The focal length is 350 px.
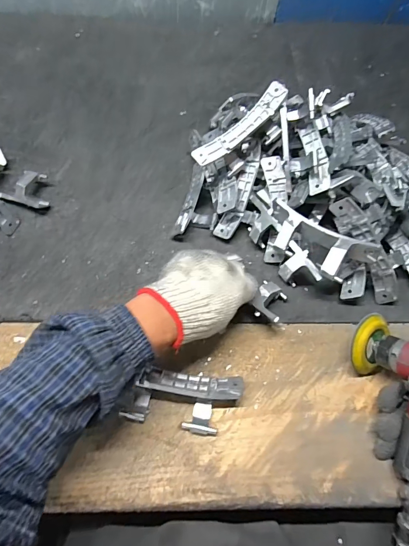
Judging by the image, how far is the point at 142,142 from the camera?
629 millimetres

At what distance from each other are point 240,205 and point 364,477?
1.186 ft

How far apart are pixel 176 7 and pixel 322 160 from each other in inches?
27.29

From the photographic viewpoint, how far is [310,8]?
0.834 m

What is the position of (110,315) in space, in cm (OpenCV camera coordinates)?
(-8.8, 3.8, 33.5)

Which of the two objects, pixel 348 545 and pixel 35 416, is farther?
pixel 348 545

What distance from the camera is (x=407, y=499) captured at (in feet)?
1.199

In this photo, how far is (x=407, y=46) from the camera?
796mm

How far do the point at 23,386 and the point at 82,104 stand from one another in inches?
23.45

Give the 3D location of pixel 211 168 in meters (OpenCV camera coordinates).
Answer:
(0.012, -0.165, 0.532)

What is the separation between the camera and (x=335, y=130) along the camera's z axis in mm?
507

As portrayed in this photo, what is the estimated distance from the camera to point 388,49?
0.787m

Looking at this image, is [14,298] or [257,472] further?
[14,298]

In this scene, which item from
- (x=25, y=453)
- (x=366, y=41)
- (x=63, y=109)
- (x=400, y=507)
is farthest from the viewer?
(x=366, y=41)

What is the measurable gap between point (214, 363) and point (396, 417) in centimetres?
20.9

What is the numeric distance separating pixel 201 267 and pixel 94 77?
0.584m

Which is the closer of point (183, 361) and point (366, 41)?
point (183, 361)

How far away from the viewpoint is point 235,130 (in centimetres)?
46.6

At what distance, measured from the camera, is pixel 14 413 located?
27.0 centimetres

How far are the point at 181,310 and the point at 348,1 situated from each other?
959 mm

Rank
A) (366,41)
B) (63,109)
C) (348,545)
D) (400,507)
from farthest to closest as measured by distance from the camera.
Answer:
(366,41) > (63,109) > (348,545) > (400,507)

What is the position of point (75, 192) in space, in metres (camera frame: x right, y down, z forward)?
(-0.216, -0.137, 0.581)

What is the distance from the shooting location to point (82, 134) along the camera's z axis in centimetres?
64.3
